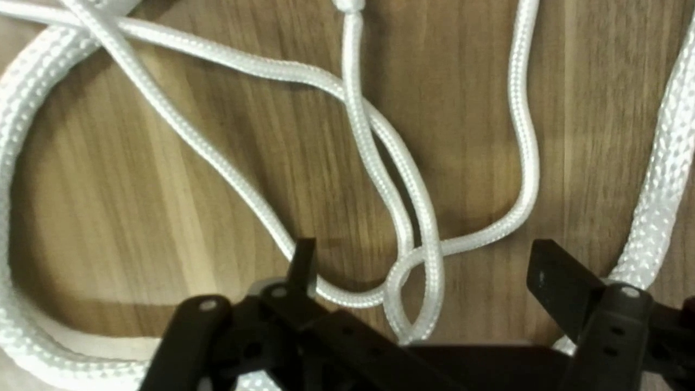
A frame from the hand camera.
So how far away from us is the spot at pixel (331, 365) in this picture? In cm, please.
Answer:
8.9 cm
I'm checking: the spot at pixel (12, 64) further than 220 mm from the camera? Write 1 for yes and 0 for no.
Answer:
0
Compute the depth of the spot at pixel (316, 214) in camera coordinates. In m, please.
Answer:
0.166 m
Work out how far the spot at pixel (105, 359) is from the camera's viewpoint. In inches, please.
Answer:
6.5 in
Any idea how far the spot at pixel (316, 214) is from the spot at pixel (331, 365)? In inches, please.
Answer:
3.3 in
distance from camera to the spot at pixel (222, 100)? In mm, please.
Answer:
152 mm
